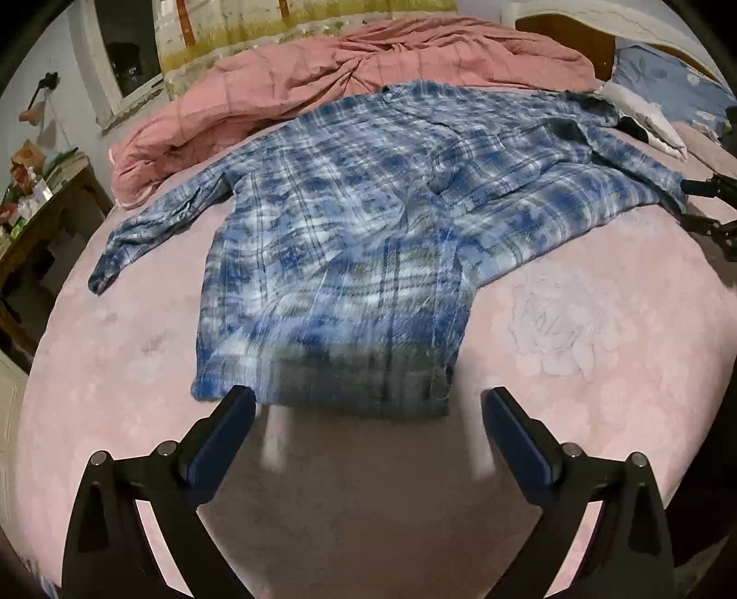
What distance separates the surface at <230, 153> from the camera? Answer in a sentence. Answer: The photo places the surface at <230, 153> at a depth of 42.1 centimetres.
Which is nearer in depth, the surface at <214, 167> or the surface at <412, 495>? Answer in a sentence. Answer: In the depth comparison of the surface at <214, 167> and the surface at <412, 495>, the closer one is the surface at <412, 495>.
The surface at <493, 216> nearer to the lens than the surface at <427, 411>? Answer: No.
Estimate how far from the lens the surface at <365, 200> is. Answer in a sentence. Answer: The surface at <365, 200> has a depth from the camera of 22.6 centimetres.
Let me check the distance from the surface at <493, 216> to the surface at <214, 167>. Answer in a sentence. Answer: The surface at <214, 167> lies at a distance from the surface at <493, 216> of about 42.5 centimetres.
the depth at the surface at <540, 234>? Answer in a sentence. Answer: The distance between the lens and the surface at <540, 234> is 15.7 centimetres.
